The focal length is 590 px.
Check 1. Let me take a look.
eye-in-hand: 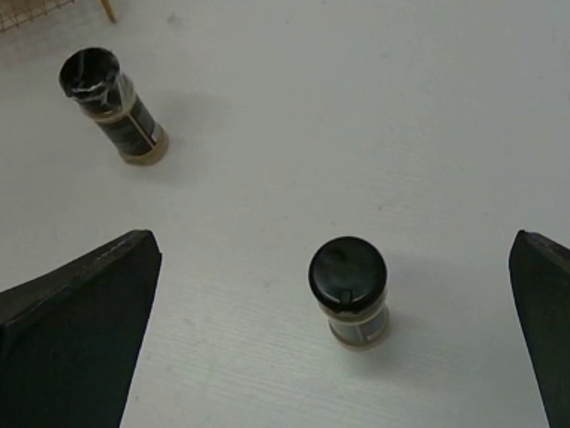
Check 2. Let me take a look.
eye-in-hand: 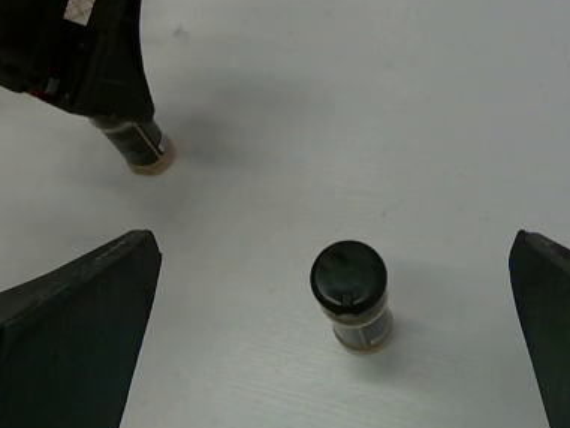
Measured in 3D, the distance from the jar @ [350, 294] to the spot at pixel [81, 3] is 44.9 cm.
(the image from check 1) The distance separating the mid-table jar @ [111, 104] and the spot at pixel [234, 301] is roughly 15.9 cm.
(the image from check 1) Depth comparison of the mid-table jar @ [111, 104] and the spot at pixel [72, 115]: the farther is the spot at pixel [72, 115].
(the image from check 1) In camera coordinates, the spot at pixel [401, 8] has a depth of 50.4 cm.
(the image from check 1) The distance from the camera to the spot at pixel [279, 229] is 43.8 cm.
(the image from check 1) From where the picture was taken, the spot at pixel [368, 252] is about 31.0 cm away.
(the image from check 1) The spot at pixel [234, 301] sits 42.1 cm from the camera.
